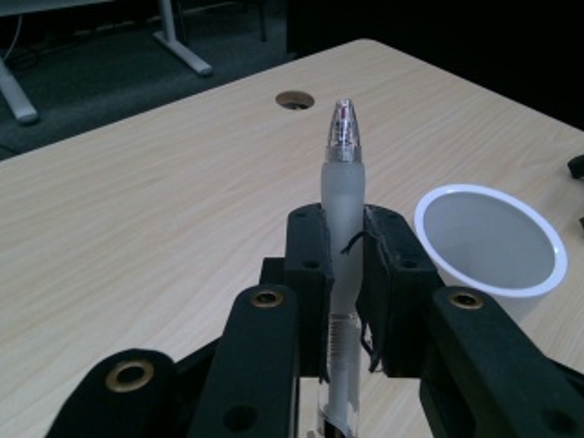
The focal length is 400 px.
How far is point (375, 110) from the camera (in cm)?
50.6
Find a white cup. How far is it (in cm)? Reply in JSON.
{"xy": [491, 243], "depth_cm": 27.4}
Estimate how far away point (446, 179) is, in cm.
41.5
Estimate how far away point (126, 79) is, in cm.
177.6
